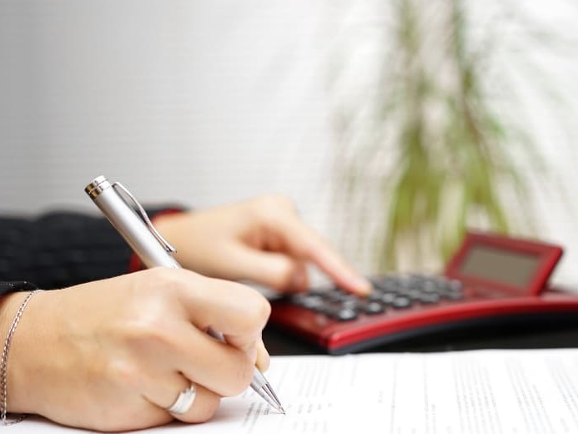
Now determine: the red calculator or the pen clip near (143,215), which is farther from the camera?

the red calculator

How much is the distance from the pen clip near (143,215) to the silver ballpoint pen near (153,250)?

about 0.018 metres

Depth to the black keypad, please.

about 0.692 metres

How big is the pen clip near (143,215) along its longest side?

about 0.040 metres

